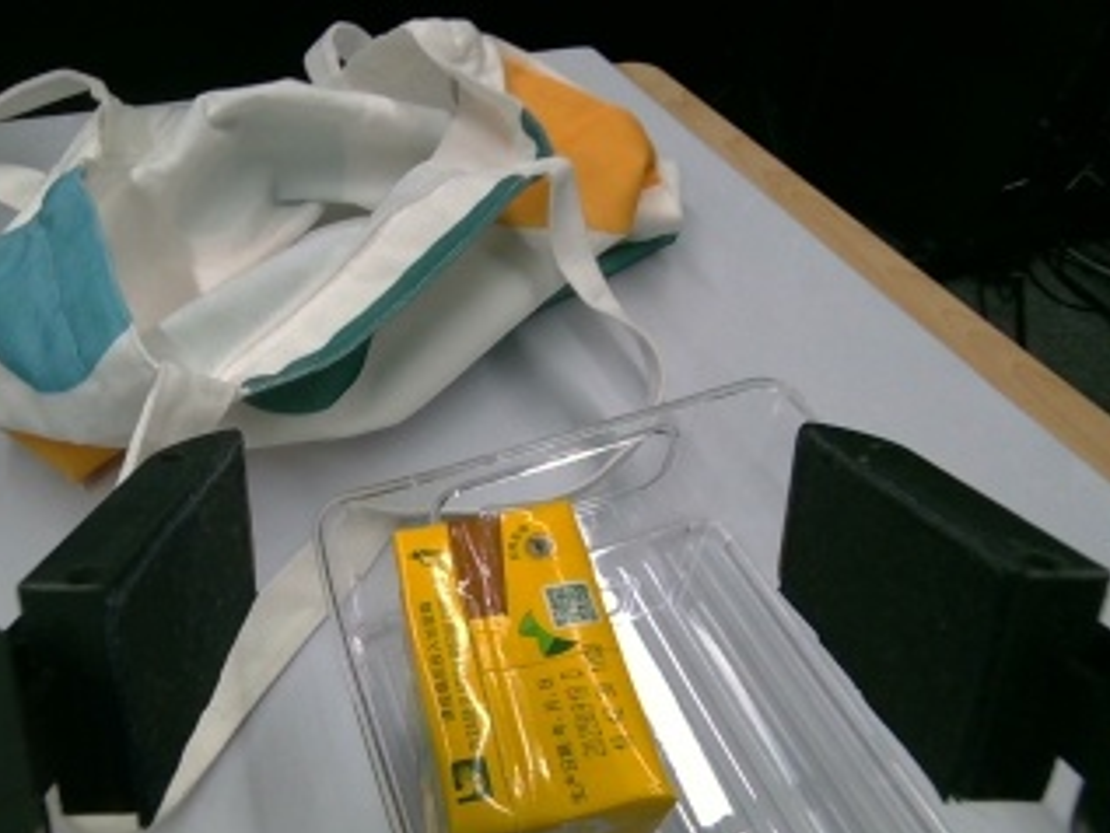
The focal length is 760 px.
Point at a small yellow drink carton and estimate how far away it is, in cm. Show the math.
Pixel: (551, 771)
Opposite edges: (420, 701), (624, 664)
Size in the image = √((624 - 420)² + (701 - 664)²) = 207 px
Physical size ≈ 3.8 cm
Depth = focal length · physical size / size in the image = 760 · 3.8 / 207 = 14.0 cm
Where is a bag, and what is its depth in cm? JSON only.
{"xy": [344, 274], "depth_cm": 27.4}
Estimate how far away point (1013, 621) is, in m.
0.06
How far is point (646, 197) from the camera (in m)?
0.39
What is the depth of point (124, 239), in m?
0.34
